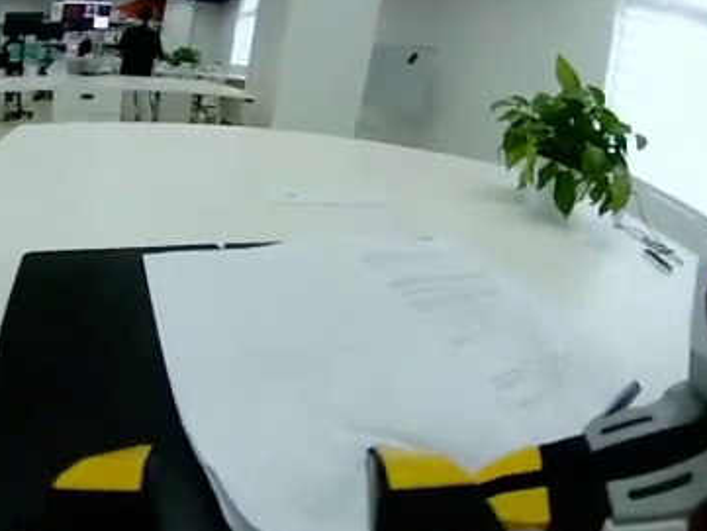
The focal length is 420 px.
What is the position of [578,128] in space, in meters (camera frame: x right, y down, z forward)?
(0.541, -0.306, 0.821)

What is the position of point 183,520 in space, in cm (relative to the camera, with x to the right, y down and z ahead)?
(-6.6, 10.9, 13.8)

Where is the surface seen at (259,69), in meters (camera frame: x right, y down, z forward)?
(-0.653, -1.482, 2.799)

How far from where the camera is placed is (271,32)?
261.3 centimetres

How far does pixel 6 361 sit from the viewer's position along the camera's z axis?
0.171 metres

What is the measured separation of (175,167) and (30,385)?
480mm

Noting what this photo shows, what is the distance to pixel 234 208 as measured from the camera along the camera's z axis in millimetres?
471

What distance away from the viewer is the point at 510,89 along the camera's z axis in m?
2.686

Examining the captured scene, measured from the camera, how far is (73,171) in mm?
478

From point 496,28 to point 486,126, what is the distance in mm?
807

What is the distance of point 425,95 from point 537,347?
10.972 feet

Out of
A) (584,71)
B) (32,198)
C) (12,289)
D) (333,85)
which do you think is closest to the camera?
(12,289)

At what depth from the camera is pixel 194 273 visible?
0.315 metres

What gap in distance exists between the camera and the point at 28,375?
171 mm

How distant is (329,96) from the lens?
9.512 ft

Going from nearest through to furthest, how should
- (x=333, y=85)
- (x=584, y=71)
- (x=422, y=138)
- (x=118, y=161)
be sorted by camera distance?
(x=118, y=161), (x=584, y=71), (x=333, y=85), (x=422, y=138)

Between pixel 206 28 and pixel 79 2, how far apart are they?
288.6 centimetres

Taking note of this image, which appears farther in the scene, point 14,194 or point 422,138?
point 422,138

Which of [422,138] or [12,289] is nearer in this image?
[12,289]

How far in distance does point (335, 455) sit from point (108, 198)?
0.396 metres

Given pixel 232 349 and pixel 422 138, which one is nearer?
pixel 232 349

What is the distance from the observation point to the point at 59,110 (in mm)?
1658

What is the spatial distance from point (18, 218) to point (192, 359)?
28.7cm
